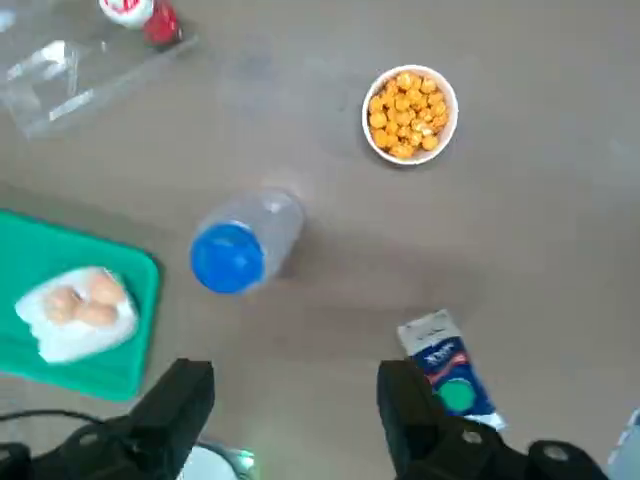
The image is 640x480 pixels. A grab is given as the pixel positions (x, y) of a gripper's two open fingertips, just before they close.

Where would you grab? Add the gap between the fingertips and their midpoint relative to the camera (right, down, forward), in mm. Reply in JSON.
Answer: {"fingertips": [[203, 220], [277, 278]], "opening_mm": 87, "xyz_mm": [-77, 5, 363]}

